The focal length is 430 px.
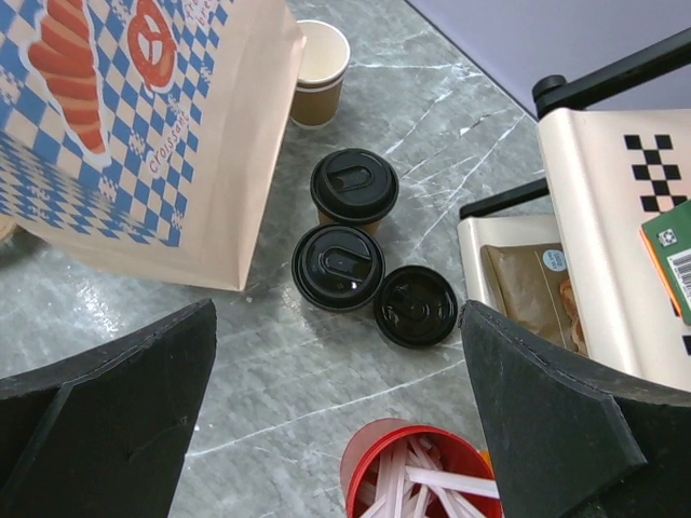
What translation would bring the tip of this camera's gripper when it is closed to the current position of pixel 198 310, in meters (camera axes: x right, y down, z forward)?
(-0.043, -0.002, -0.018)

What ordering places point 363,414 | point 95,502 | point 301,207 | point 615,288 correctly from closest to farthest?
1. point 95,502
2. point 615,288
3. point 363,414
4. point 301,207

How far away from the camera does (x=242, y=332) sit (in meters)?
0.469

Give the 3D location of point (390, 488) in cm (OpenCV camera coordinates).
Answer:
(2.9, 18.0, 32.7)

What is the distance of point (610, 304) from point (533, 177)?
328 millimetres

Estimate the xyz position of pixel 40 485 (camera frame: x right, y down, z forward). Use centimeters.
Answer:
(-5.1, 3.7, 6.8)

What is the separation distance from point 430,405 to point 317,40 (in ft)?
1.392

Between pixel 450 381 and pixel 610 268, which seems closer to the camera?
pixel 610 268

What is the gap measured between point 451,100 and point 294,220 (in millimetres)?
280

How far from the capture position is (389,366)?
468 mm

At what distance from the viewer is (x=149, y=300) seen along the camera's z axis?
47.3 centimetres

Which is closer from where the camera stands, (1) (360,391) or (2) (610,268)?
(2) (610,268)

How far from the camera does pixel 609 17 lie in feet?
1.473

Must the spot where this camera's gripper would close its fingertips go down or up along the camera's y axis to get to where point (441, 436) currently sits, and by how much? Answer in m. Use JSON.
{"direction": "down", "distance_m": 0.128}

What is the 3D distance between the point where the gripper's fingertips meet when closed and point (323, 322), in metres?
0.335

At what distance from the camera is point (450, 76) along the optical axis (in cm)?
60.1

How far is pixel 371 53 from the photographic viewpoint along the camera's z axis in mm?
604

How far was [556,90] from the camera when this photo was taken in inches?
12.46

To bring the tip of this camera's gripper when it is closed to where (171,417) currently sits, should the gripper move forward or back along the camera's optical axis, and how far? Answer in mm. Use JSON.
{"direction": "back", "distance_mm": 37}

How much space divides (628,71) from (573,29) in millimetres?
245

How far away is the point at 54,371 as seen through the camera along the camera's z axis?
3.30 inches

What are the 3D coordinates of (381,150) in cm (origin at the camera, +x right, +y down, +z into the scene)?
(3.7, -13.9, 55.5)

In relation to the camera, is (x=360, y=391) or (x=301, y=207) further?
(x=301, y=207)

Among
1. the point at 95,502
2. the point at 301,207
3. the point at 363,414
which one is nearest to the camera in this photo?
the point at 95,502

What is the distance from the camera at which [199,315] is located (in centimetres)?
13.1

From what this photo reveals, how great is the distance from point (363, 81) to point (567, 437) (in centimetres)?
58.2

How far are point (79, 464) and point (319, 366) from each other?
1.300 ft
